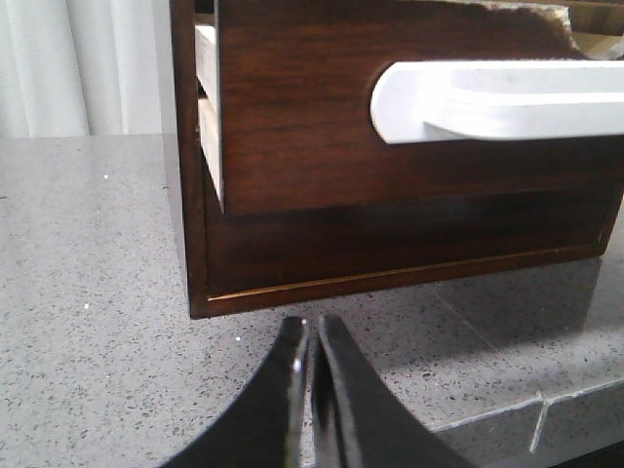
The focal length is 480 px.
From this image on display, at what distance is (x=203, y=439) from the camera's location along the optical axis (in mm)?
62

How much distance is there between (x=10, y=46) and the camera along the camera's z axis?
23.44 inches

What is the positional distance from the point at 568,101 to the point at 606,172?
2.99 inches

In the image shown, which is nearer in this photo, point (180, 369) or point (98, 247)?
point (180, 369)

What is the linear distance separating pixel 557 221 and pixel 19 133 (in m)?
0.654

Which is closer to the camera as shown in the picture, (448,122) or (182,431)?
(448,122)

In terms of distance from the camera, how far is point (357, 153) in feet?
0.599

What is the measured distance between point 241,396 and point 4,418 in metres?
0.209

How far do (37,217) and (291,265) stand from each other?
26.3 centimetres

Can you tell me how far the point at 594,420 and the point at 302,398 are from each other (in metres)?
0.252

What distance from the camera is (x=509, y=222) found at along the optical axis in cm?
35.5

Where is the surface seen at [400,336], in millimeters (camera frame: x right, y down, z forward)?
(52, 75, 287)

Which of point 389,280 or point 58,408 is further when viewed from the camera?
point 389,280

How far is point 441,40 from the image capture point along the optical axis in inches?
7.12

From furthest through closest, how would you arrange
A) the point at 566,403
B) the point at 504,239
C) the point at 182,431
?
1. the point at 504,239
2. the point at 566,403
3. the point at 182,431

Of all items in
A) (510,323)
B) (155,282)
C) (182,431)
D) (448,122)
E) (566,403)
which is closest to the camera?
(448,122)

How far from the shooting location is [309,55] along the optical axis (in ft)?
0.539

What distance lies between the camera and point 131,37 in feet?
2.087

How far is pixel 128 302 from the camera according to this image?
0.309m

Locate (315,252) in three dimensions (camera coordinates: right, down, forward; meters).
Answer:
(0.002, 0.025, 0.302)

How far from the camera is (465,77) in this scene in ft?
0.593

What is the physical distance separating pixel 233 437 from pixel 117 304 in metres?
0.272

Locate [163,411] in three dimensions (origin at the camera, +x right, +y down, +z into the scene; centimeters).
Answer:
(-7.1, 9.4, 22.8)
